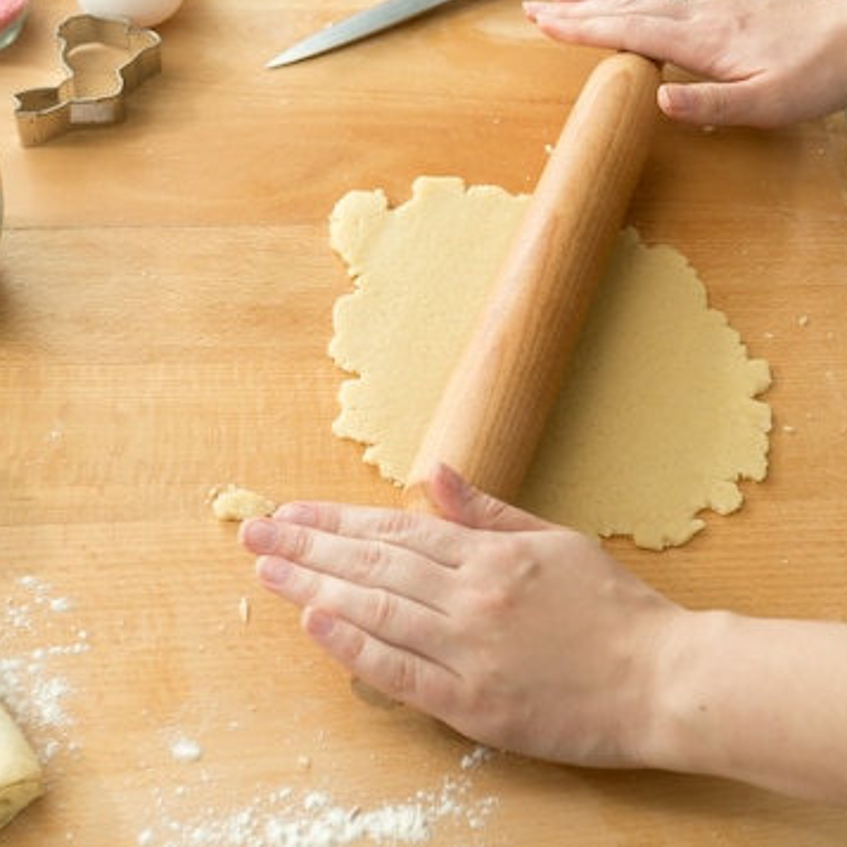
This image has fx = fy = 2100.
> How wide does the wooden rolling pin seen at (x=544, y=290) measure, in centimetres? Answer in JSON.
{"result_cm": 4}
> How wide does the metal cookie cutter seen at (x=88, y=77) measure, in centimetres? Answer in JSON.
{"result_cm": 6}
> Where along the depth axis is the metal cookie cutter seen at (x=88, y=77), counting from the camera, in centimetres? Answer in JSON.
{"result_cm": 106}
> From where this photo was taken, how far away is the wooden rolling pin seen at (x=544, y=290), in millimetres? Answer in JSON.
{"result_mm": 943}
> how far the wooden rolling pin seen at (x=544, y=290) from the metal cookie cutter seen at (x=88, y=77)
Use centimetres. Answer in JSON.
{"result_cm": 28}
